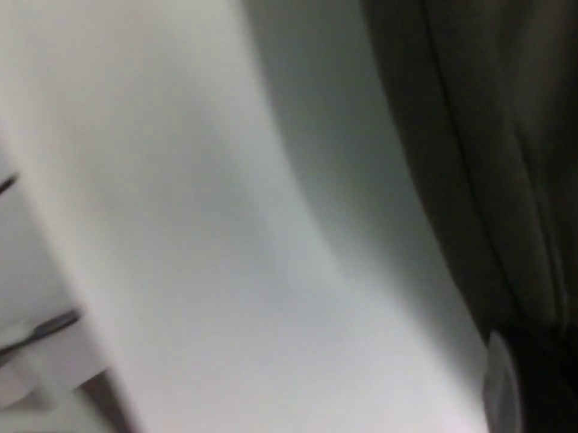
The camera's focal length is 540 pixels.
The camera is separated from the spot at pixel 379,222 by 17.8 centimetres.
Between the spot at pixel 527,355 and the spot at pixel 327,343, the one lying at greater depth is the spot at pixel 327,343.
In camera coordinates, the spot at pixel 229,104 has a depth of 17.7 centimetres.
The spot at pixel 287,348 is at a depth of 18.9 centimetres.
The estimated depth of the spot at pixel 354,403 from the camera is 19.0 centimetres.
